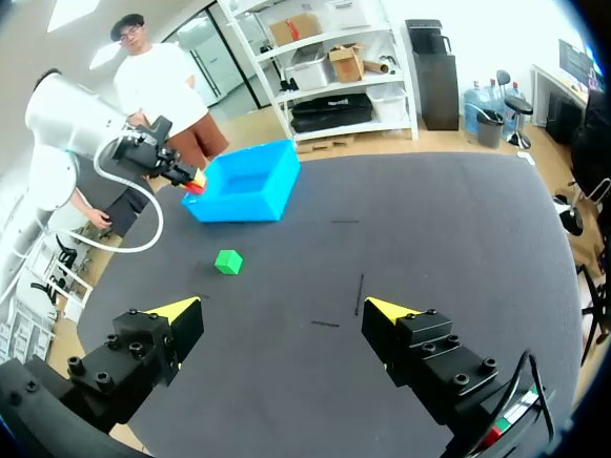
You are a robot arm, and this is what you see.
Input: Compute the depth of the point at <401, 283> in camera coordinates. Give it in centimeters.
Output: Maybe 25.8 centimeters.
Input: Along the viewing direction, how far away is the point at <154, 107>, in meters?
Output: 0.763 meters, roughly.
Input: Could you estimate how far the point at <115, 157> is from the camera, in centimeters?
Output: Depth: 24.1 centimeters.
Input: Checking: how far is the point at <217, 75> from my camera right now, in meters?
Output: Close to 2.922 meters.
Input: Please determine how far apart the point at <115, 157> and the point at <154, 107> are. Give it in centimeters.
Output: Somewhere around 81.7 centimeters.
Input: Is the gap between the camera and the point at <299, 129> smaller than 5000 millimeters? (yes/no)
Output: Yes
